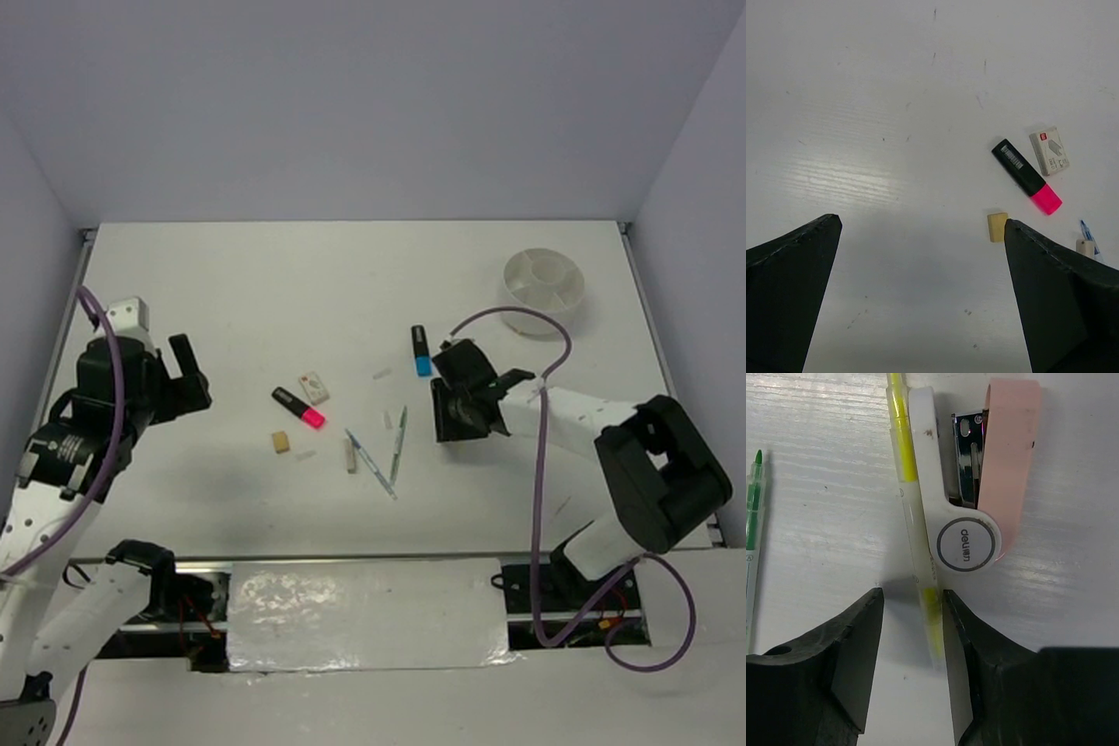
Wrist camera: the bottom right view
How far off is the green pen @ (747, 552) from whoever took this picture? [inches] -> About 5.6 in
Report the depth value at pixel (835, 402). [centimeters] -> About 11.7 cm
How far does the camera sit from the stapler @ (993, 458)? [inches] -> About 3.9 in
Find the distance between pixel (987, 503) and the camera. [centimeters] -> About 10.6 cm
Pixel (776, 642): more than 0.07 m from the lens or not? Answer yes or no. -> Yes
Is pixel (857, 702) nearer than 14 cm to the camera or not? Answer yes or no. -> Yes
